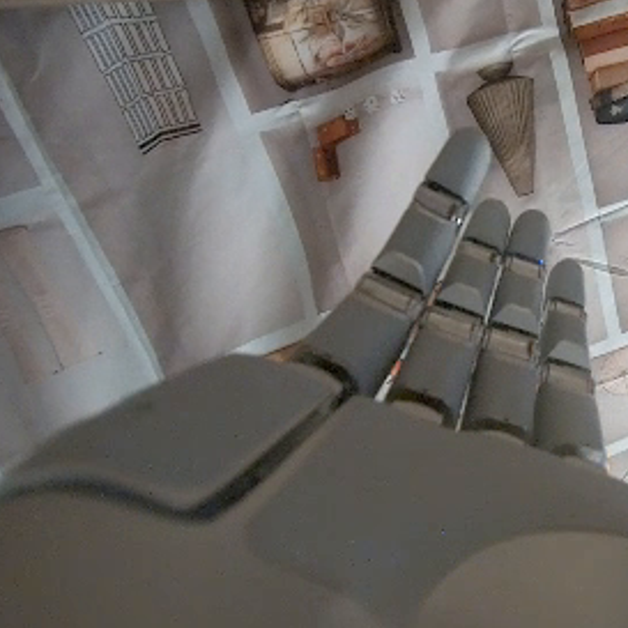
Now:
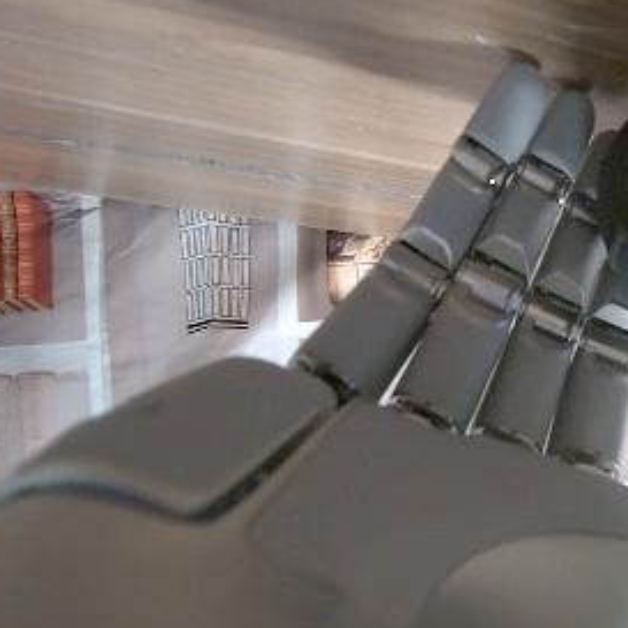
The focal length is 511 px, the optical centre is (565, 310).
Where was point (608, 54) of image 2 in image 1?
out of view
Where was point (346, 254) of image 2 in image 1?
[273, 22]
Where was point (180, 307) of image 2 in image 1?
[122, 127]
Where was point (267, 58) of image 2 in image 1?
out of view
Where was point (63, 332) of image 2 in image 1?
[12, 181]
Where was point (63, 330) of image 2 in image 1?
[11, 179]
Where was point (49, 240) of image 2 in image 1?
out of view
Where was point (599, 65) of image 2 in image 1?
out of view
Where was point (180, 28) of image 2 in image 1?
out of view
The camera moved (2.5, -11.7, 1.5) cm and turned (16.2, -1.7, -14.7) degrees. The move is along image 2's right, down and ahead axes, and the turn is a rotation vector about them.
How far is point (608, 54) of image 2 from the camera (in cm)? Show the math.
Same point in image 1: out of view, so can't triangulate
Depth: about 12.3 cm
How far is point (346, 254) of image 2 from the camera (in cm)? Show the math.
Same point in image 1: (273, 22)
Lens distortion: small, but non-square pixels can throw off triangulation
Depth: about 56.0 cm
